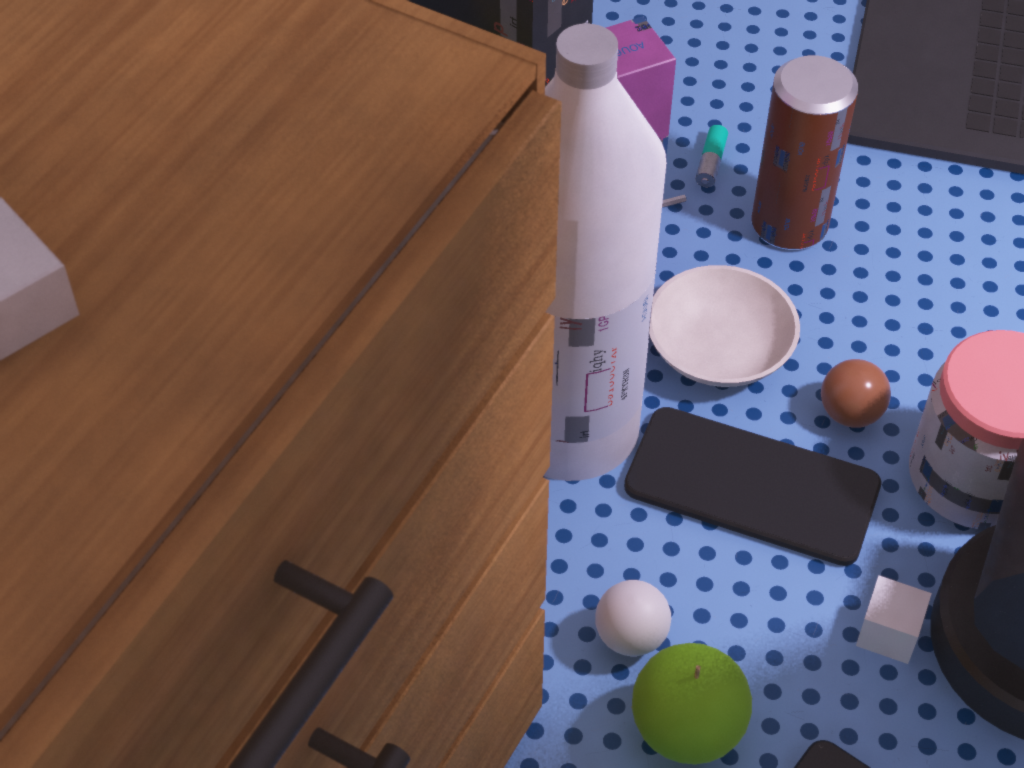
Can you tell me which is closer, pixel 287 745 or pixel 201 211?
pixel 287 745

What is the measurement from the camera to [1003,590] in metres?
0.87

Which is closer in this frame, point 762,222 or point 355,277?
point 355,277

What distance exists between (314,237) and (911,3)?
884 mm

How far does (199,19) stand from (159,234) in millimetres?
103

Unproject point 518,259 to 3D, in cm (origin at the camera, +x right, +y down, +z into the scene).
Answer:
(0.2, -4.5, 62.2)

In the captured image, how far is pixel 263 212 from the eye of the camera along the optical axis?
0.55 metres

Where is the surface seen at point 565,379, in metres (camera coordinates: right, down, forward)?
(0.030, -0.003, 0.977)

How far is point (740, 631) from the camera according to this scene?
992 mm

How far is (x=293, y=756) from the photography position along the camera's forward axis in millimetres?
621

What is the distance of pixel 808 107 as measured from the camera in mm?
1068

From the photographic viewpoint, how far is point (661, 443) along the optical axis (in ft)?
3.49

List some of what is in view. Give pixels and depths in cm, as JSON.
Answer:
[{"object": "bottle", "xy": [601, 257], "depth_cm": 89.6}, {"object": "can", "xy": [803, 151], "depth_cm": 109.5}]

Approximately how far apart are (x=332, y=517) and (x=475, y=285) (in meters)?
0.10

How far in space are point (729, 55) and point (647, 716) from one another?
22.72 inches

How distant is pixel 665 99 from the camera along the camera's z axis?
3.394ft

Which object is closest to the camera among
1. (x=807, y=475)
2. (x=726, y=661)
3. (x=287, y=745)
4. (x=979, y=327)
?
(x=287, y=745)

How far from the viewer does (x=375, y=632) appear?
0.65 m
